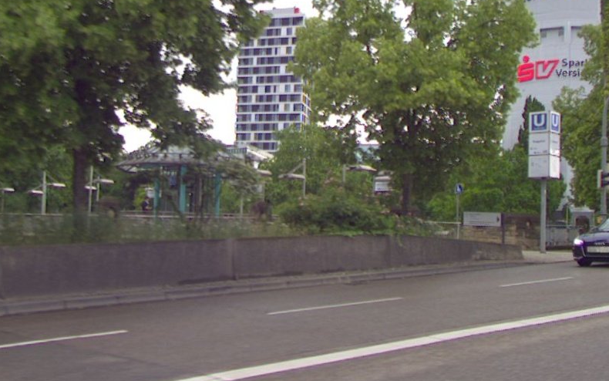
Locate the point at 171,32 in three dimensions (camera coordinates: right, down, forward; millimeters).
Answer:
(-2272, -2571, 12799)

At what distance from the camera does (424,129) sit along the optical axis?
72.3 feet

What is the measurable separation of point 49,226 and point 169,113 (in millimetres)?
3007

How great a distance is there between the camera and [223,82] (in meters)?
15.9

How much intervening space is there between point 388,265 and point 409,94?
13.1 feet

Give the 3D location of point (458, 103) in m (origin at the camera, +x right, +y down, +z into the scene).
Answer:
(3.65, -2.01, 19.09)

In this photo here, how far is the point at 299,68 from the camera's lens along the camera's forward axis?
24.5m

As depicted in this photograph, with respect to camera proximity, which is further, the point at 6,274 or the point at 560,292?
the point at 560,292

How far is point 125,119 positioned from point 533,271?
9.84 metres

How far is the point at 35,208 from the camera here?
1315cm

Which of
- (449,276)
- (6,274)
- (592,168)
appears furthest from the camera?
(592,168)

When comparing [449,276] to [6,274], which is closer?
[6,274]

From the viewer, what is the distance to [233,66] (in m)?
15.6

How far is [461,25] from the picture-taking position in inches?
825

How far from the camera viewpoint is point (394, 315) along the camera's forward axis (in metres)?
10.1

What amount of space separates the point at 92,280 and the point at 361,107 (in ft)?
28.8

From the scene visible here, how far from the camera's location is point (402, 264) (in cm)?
1931

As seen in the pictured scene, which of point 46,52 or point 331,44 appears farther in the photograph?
point 331,44

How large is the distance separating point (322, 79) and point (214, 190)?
554 centimetres

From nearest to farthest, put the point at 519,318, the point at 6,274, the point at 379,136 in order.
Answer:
the point at 519,318, the point at 6,274, the point at 379,136

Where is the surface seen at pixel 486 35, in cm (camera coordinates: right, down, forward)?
(470, -392, 2078)

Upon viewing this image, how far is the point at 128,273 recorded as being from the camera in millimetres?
13726

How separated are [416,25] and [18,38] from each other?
1254 cm
